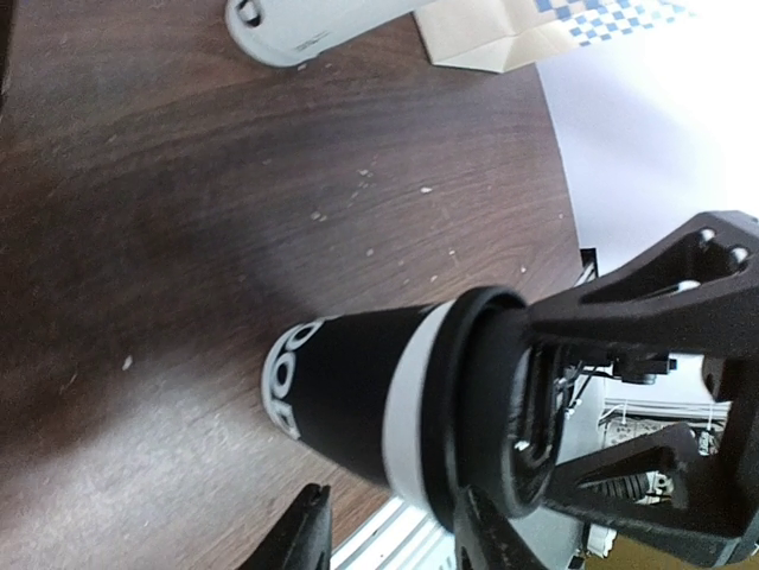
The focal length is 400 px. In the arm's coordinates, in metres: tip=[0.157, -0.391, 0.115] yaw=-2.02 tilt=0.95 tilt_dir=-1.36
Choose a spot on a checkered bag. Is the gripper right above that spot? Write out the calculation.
Checkered bag: pixel (499, 36)
Where the gripper would land: (220, 427)
Gap right in the picture: about 0.159 m
Gap up in the picture: about 0.271 m
Picture right, in the arm's axes = (cos(yaw), sin(yaw)) = (cos(-2.02), sin(-2.02)) = (-0.434, -0.901)
Picture up, in the arm's axes = (-sin(yaw), cos(yaw)) = (0.901, -0.434)
Move = gap right * picture right + gap up * picture up = 0.159 * (-0.434, -0.901) + 0.271 * (0.901, -0.434) = (0.175, -0.261) m
New position = tip + move = (0.157, -0.391) + (0.175, -0.261) = (0.332, -0.652) m
Length of the move = sqrt(0.175^2 + (-0.261)^2) = 0.314 m
Lined up (within 0.02 m)? 0.314 >= 0.02, so no
